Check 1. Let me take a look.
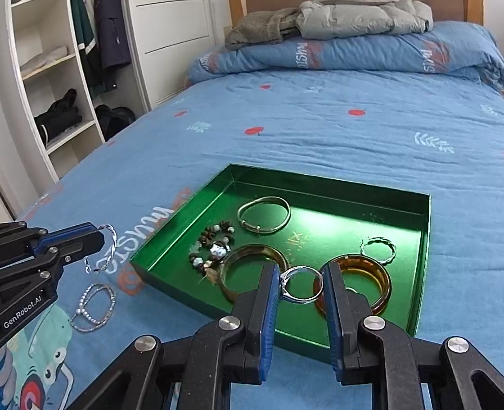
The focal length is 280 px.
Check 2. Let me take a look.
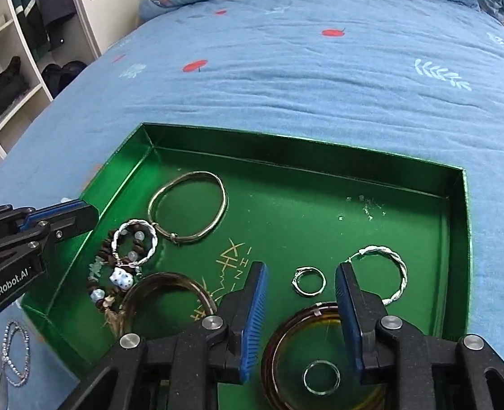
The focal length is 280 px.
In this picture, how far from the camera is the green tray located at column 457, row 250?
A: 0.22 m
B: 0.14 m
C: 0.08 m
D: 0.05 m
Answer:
B: 0.14 m
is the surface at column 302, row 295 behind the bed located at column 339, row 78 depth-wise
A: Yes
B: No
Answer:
B: No
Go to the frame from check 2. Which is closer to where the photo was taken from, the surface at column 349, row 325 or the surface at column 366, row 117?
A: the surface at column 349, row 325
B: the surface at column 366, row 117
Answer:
A: the surface at column 349, row 325
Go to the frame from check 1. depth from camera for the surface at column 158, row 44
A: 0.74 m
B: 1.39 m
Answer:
B: 1.39 m
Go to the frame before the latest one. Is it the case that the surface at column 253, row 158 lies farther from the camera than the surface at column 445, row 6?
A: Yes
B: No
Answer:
B: No
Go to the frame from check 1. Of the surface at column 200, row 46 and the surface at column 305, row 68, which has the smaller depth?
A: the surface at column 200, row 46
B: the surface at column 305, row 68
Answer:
B: the surface at column 305, row 68
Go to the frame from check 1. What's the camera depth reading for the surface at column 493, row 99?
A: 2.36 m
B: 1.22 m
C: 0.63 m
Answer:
C: 0.63 m
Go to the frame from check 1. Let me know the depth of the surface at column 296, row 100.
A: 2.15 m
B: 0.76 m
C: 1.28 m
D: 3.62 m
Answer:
B: 0.76 m
